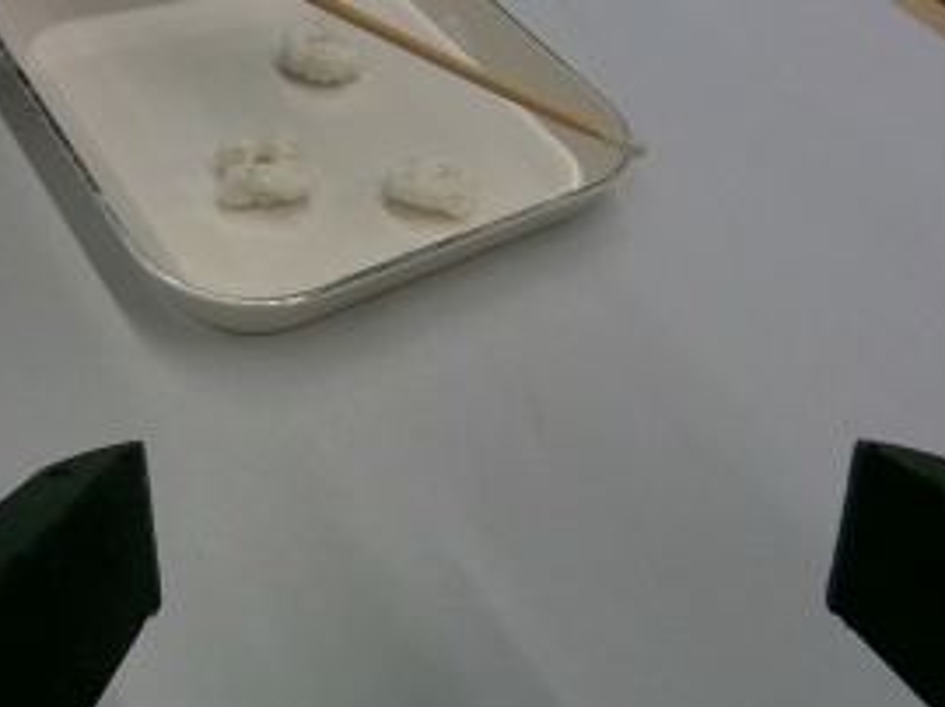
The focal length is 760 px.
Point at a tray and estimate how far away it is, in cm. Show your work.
Position in the image: (152, 78)
Edge pixels: (78, 166), (621, 166)
Size in pixels = 621 − 78 = 543 px
Physical size ≈ 15.1 cm
Depth = focal length × physical size / size in pixels = 760 × 15.1 / 543 = 21.1 cm
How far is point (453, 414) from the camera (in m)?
0.18
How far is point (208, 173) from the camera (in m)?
0.21
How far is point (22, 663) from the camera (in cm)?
6.6
